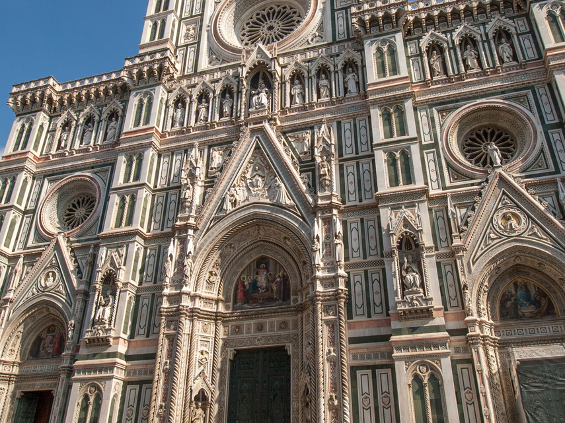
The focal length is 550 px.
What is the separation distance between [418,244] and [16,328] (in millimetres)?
14570

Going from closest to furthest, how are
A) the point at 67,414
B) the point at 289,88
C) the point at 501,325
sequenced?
the point at 501,325, the point at 67,414, the point at 289,88

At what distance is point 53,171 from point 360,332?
1512 centimetres

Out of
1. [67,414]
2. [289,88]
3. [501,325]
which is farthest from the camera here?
[289,88]

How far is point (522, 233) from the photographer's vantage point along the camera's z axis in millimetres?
15360

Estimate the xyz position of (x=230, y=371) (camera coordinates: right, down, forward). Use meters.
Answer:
(-1.60, 5.08, 17.93)

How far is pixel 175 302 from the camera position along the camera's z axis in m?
18.3

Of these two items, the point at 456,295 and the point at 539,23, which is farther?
the point at 539,23

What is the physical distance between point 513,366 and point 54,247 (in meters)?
16.6

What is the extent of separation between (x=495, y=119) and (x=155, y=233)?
1267cm

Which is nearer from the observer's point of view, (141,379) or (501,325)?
(501,325)

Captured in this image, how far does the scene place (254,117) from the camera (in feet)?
68.4

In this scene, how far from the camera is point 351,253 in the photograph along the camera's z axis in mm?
17173

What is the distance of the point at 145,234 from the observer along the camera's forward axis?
20397 mm

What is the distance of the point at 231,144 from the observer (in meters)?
21.1

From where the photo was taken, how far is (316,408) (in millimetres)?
15383

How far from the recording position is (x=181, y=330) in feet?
57.9

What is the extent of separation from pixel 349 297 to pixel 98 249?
379 inches

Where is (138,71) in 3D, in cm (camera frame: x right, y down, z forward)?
(-594, -589, 2359)

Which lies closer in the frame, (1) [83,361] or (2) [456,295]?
(2) [456,295]

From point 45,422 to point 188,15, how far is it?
58.3 ft

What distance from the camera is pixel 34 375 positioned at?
66.1ft

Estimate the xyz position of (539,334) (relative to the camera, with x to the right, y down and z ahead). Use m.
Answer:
(7.19, 3.44, 14.68)
